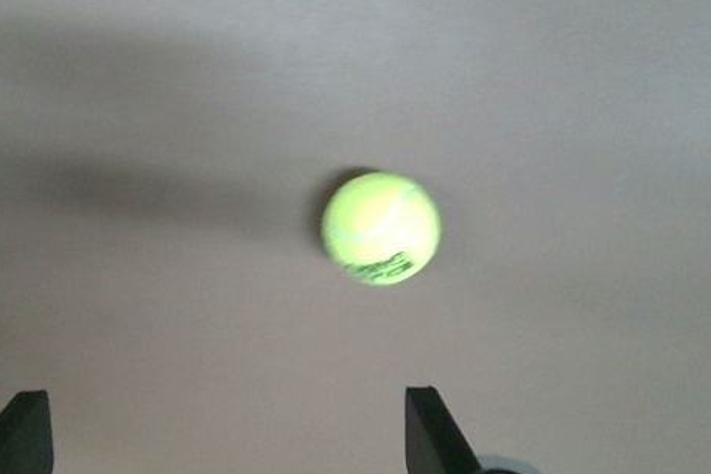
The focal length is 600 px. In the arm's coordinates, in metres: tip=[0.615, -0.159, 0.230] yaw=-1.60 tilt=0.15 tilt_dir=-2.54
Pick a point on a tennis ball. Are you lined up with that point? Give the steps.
Tennis ball: at (380, 226)
Where the gripper would land: (215, 189)
Gap right in the picture: about 0.095 m
Gap up in the picture: about -0.013 m
Picture right, in the arm's axes = (cos(yaw), sin(yaw)) = (cos(-1.60), sin(-1.60)) = (-0.029, -1.000)
Picture up, in the arm's axes = (-sin(yaw), cos(yaw)) = (1.000, -0.029)
Move = gap right * picture right + gap up * picture up = 0.095 * (-0.029, -1.000) + (-0.013) * (1.000, -0.029) = (-0.016, -0.095) m
New position = tip + move = (0.615, -0.159) + (-0.016, -0.095) = (0.599, -0.254) m
Distance to move = sqrt((-0.016)^2 + (-0.095)^2) = 0.096 m
Lined up (within 0.02 m)? 0.096 >= 0.02, so no
